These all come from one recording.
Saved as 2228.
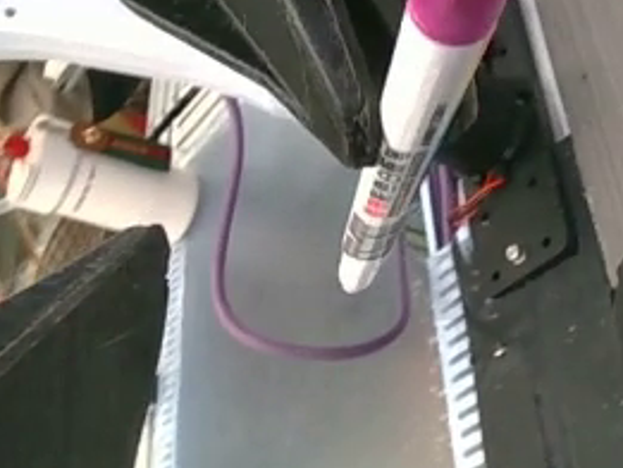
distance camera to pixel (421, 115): 126mm.
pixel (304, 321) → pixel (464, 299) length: 179mm.
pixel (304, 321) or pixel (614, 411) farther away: Pixel (304, 321).
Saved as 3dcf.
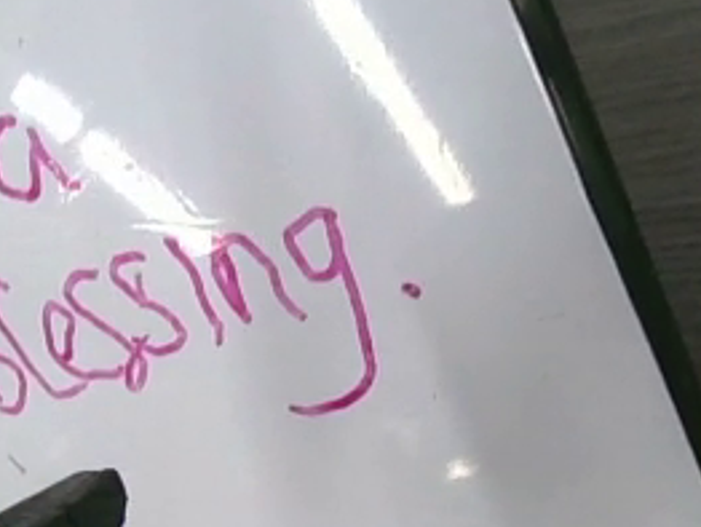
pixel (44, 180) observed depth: 245mm.
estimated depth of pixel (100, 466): 278mm.
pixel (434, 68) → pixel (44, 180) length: 95mm.
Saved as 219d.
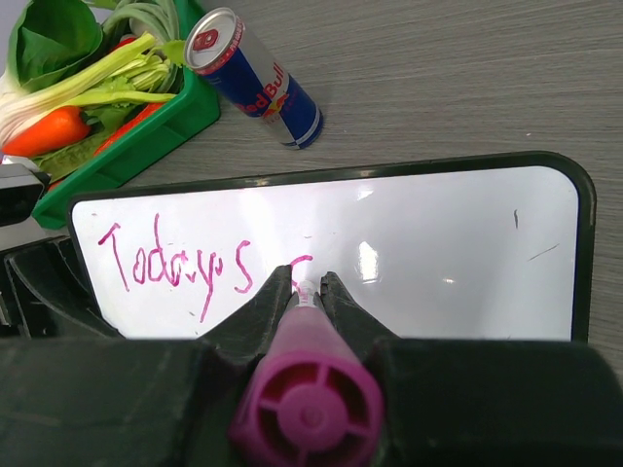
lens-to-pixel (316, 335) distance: 68mm.
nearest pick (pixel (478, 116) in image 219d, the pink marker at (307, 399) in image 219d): The pink marker at (307, 399) in image 219d.
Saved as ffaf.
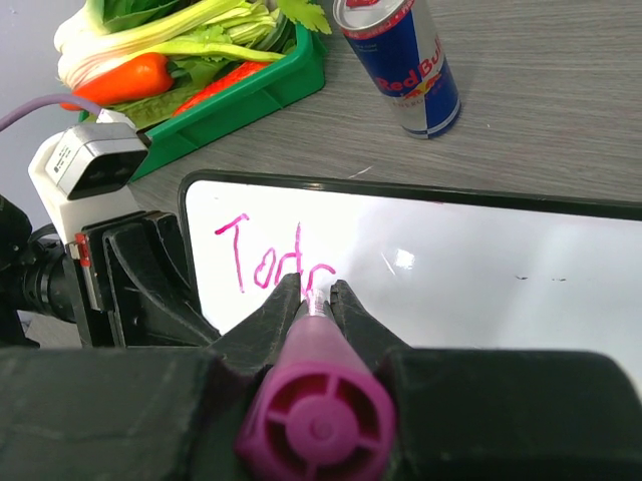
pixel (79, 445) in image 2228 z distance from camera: 109mm.
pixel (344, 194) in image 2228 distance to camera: 696mm.
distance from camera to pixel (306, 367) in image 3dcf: 245mm.
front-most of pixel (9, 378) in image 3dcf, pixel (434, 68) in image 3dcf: Pixel (434, 68) in image 3dcf.
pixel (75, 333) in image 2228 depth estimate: 107mm.
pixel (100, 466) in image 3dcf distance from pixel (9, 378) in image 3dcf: 32mm.
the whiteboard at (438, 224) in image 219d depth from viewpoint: 164mm.
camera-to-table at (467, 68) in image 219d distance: 314mm.
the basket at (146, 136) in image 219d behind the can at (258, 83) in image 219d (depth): 145mm.
